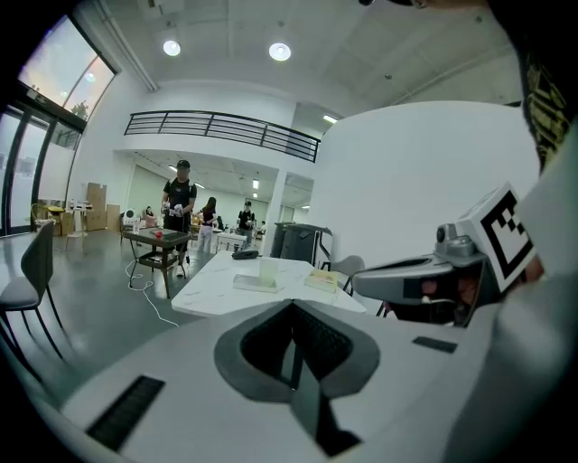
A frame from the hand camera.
Depth comparison between the surface at <293, 256> and the surface at <286, 199>: which is farther?

The surface at <286, 199> is deeper.

What is the range offset of the surface at <380, 222> behind the cup at <266, 270>?

The gap is 0.86 m.

How far back from the lens is the surface at <230, 158>?

The depth is 2.98 m.

Quick one: depth of the surface at <181, 281>?

The surface at <181, 281> sits about 1.62 m away.

